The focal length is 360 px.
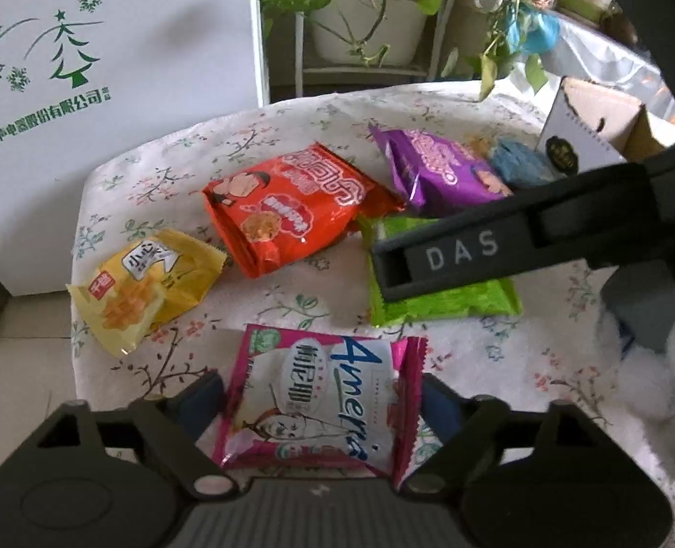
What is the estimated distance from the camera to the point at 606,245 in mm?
71

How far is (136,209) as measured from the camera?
0.775 feet

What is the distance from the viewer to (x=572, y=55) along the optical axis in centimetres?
41.4

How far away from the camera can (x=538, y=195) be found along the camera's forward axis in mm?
78

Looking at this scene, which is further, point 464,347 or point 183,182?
point 183,182

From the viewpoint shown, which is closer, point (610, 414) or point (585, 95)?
point (610, 414)

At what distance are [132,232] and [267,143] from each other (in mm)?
139

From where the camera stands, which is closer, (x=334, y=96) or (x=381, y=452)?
(x=381, y=452)

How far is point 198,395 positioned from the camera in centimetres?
11.1

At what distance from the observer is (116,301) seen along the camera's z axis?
0.164m

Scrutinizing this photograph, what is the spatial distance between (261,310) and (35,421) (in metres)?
0.500

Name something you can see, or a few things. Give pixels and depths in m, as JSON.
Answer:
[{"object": "pink packet", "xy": [324, 399], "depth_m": 0.132}, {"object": "purple packet", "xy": [436, 170], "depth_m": 0.207}, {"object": "floral tablecloth", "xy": [276, 122], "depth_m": 0.327}, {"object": "white carton", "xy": [581, 127], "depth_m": 0.227}]

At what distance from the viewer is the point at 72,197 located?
357mm

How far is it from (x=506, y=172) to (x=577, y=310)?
0.363ft

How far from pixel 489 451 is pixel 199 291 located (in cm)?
15.7

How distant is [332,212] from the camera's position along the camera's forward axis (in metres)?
0.191

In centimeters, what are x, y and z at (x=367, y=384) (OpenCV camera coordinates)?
(1.2, 4.3, 13.7)

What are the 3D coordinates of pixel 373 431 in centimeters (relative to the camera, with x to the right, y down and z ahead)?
(1.4, 5.8, 12.4)
